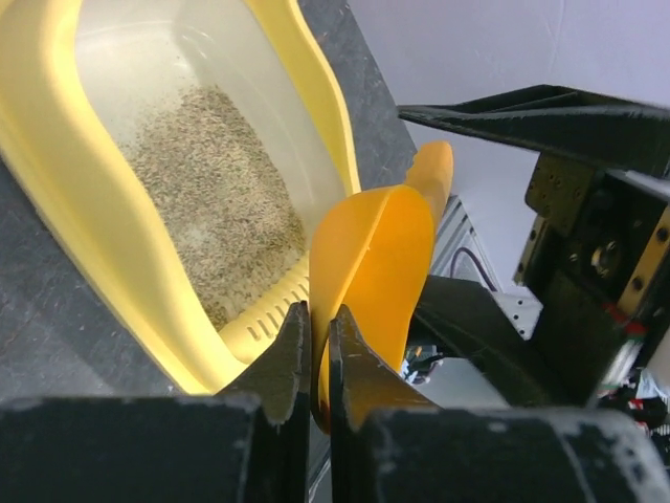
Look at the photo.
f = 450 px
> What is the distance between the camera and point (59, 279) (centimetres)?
35.9
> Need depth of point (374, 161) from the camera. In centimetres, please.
69.1
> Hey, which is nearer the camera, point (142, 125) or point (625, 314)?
point (625, 314)
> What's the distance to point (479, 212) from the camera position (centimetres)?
86.5
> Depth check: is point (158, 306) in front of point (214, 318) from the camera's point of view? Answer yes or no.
Yes
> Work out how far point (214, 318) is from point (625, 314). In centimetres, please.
36.7
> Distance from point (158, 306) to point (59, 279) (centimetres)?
11.4
